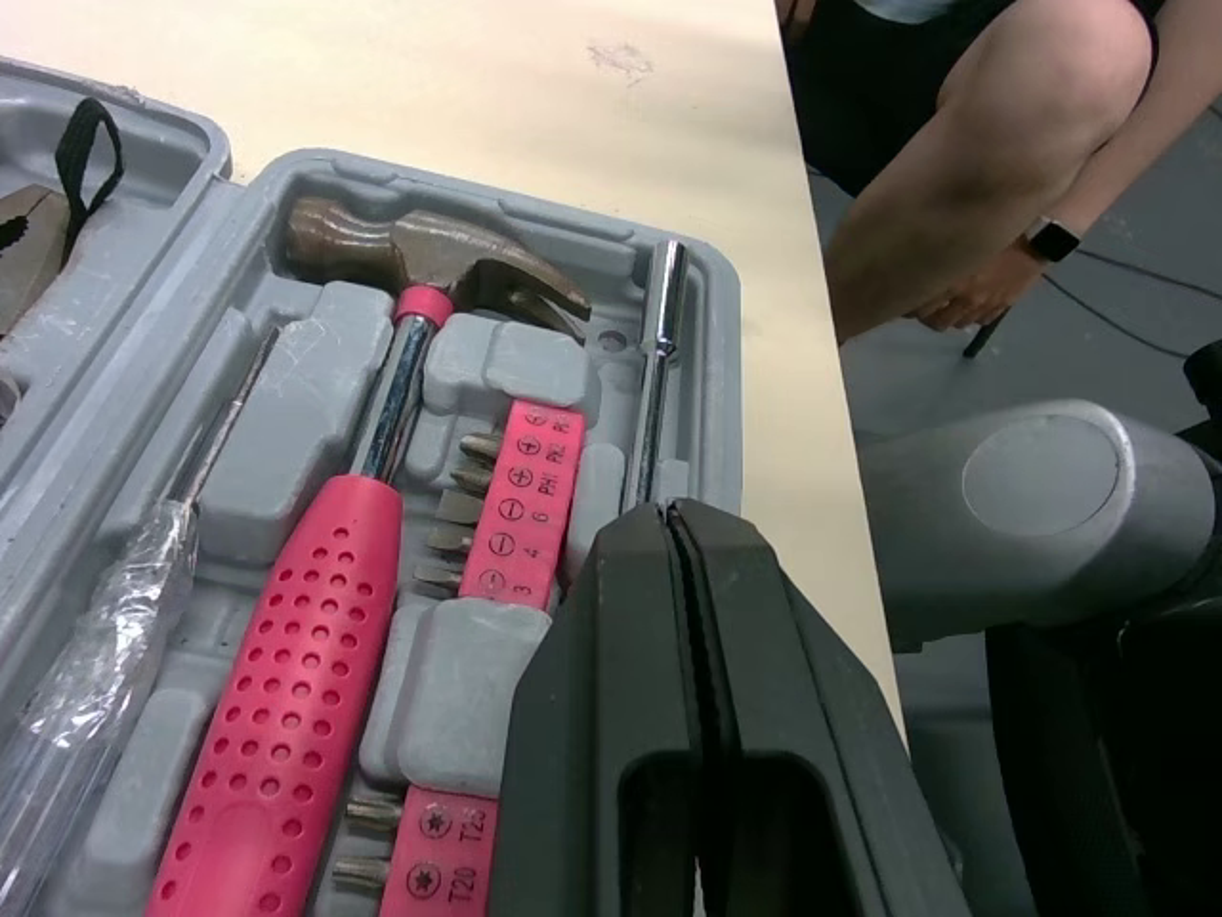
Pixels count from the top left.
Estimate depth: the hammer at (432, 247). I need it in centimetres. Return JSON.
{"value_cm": 17}
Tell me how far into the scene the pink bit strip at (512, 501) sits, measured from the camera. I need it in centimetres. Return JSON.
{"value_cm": 14}
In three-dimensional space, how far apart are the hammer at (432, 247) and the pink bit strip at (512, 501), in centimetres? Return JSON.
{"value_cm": 7}
